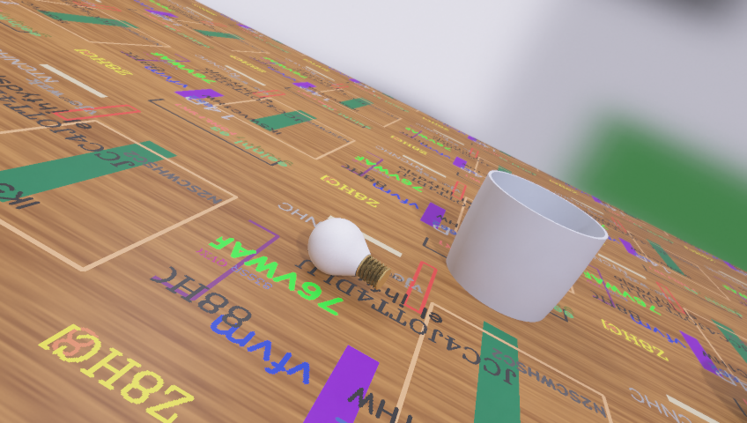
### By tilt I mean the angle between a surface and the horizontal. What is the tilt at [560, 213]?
Around 90°.

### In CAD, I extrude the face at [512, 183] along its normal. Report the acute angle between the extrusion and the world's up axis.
Around 90°.

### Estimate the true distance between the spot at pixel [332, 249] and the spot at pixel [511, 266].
Around 0.143 m.

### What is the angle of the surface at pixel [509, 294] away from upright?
Around 5°.

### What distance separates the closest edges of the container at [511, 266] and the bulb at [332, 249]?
Around 0.093 m.

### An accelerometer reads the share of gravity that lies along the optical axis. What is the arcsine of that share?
Around 22°.

